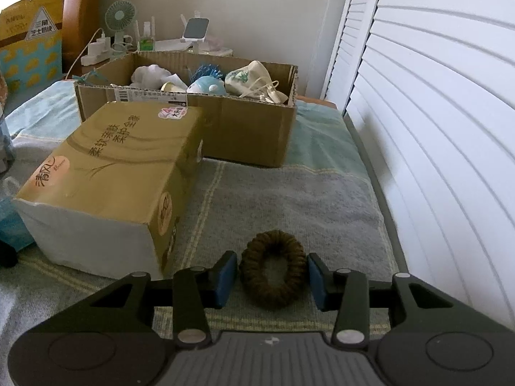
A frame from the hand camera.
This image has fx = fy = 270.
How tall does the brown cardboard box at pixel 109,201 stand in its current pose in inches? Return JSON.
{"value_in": 2.4}

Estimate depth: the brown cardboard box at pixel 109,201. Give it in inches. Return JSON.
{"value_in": 4.5}

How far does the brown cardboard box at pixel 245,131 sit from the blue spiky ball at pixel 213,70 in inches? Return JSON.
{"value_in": 5.7}

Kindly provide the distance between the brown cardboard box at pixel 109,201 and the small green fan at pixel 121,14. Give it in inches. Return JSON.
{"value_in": 31.5}

